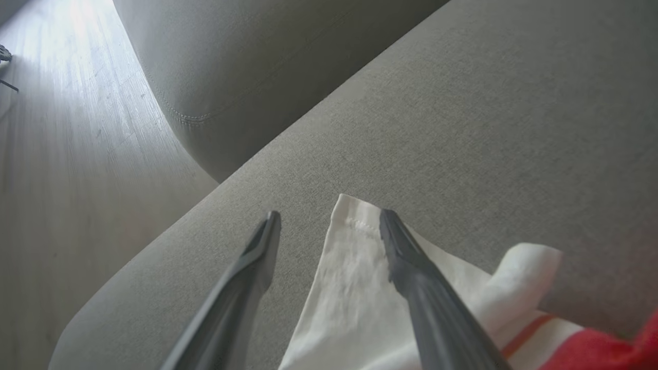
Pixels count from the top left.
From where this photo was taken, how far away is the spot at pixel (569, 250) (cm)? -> Maybe 10.7 centimeters.
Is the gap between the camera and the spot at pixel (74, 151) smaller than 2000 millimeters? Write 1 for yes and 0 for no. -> 1
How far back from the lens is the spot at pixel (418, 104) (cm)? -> Depth: 16.2 centimeters.
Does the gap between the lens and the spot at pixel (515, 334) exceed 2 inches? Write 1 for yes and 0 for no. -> 1
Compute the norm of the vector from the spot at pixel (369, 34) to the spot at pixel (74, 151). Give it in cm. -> Just about 127.2 centimeters.
